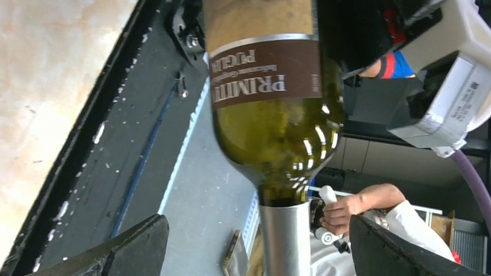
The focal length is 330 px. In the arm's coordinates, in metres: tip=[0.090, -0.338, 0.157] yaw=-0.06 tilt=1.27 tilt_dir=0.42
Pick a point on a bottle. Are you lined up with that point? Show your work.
Bottle: pixel (274, 72)
Where the gripper would land, going straight down: (20, 176)
Error right in the picture ≈ 0.025 m
Error up in the picture ≈ 0.063 m
Picture right, in the arm's axes = (cos(yaw), sin(yaw)) = (cos(-0.06), sin(-0.06)) = (0.998, -0.060)
Picture up, in the arm's axes = (-sin(yaw), cos(yaw)) = (0.060, 0.998)
Move = error right · picture right + error up · picture up = 0.025 · (0.998, -0.060) + 0.063 · (0.060, 0.998) = (0.029, 0.061) m
Target = tip + move = (0.090, -0.338) + (0.029, 0.061) = (0.119, -0.277) m
Distance to move = √(0.029² + 0.061²) = 0.068 m
Lined up (within 0.02 m)? 0.068 ≥ 0.02, so no
